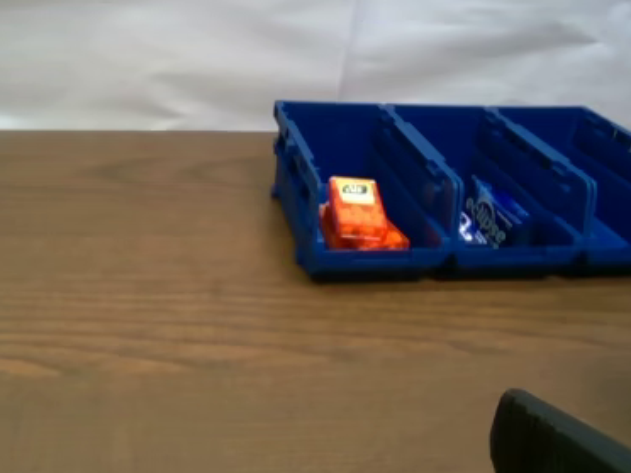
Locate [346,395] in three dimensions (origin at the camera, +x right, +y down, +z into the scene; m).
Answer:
(0.016, 0.091, 0.325)

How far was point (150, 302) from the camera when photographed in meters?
0.36

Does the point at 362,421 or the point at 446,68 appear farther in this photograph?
the point at 446,68

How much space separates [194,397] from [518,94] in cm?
52.6

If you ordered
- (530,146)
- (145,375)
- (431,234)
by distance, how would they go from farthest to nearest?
(530,146)
(431,234)
(145,375)

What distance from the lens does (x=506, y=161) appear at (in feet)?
1.63

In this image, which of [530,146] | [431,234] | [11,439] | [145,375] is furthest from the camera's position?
[530,146]

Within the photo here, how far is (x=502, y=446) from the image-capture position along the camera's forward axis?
9.6 cm

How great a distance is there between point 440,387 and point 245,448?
126mm

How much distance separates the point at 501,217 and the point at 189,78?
32.5cm

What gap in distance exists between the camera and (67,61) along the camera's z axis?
0.51 m

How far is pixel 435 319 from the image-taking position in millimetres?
399

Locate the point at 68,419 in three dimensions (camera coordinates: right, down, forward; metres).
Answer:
(-0.130, 0.097, 0.274)

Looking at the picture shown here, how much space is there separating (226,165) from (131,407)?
30.7 cm

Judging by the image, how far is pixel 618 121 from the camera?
0.72 metres

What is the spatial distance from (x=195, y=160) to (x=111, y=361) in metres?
0.28

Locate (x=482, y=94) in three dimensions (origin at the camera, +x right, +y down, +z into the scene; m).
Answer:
(0.182, -0.160, 0.651)

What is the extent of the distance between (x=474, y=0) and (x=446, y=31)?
0.122 ft

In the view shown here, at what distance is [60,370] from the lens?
11.78 inches

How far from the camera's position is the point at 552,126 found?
0.56 metres

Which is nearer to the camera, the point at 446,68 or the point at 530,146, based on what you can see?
the point at 530,146

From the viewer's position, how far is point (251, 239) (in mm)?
444

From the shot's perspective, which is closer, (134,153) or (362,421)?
(362,421)
